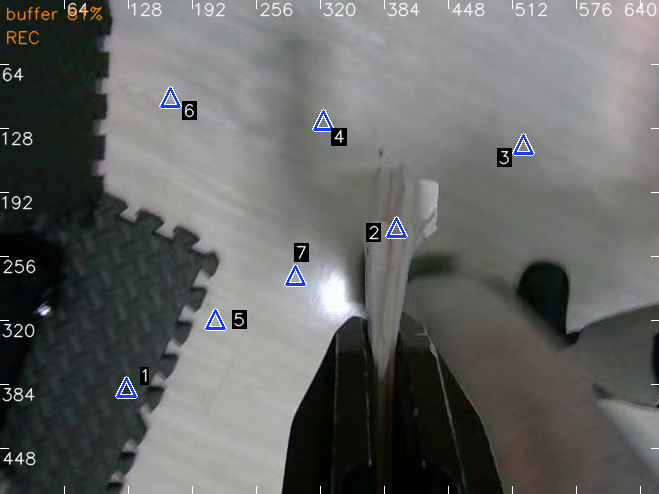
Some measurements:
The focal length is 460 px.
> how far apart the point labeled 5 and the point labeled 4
11.7 in
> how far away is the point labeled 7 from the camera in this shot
24.1 in
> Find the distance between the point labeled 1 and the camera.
24.9 in
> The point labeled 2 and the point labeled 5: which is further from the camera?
the point labeled 5
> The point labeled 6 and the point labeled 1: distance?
15.3 in
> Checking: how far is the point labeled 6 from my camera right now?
22.6 in
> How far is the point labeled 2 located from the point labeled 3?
21.1 in
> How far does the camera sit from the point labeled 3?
22.2 in
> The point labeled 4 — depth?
22.3 in
